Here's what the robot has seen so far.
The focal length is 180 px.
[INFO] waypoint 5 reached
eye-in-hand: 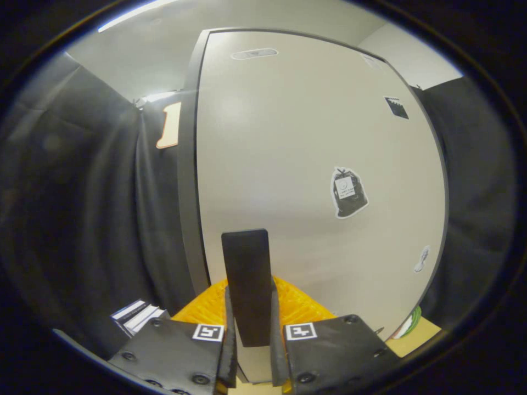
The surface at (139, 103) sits 69 centimeters from the camera.
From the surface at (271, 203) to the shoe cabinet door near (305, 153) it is 6 centimeters.
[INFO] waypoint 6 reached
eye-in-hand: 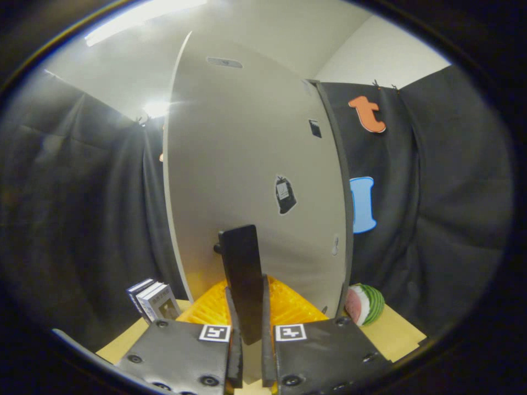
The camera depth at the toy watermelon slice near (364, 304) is 24 centimeters.
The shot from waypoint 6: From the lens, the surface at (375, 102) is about 39 centimeters away.
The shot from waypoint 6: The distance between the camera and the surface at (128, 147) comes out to 64 centimeters.
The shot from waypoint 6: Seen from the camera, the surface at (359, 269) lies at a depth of 43 centimeters.
